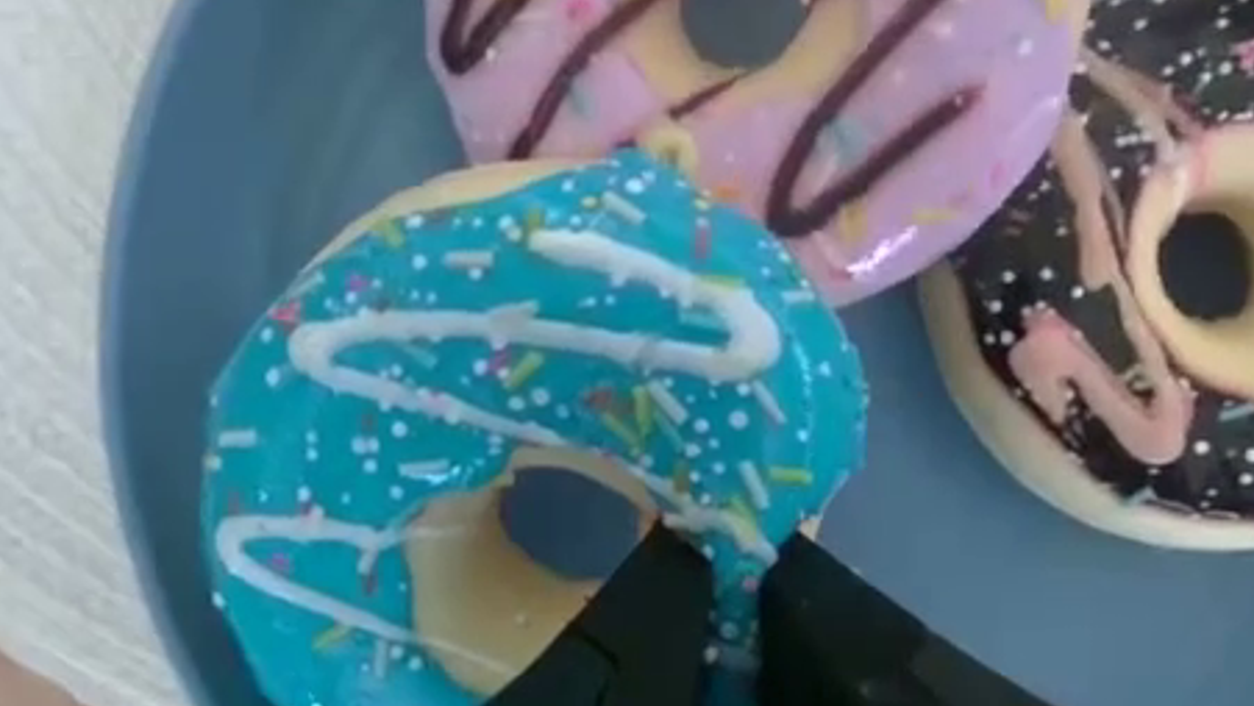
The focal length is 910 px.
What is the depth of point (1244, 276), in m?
0.130
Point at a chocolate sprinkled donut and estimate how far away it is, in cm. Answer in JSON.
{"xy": [1227, 251], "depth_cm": 13.1}
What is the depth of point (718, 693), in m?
0.092
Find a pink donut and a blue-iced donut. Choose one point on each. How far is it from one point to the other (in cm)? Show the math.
Pink donut: pixel (760, 59), depth ≈ 10.7 cm
Blue-iced donut: pixel (507, 421), depth ≈ 8.9 cm
Offset across the image ≈ 5.1 cm
Depth offset = 10.7 − 8.9 = 1.8 cm
Straight-line distance = √(offset across the image² + depth offset²) = √(5.1² + 1.8²) = 5.4 cm
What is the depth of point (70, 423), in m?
0.137
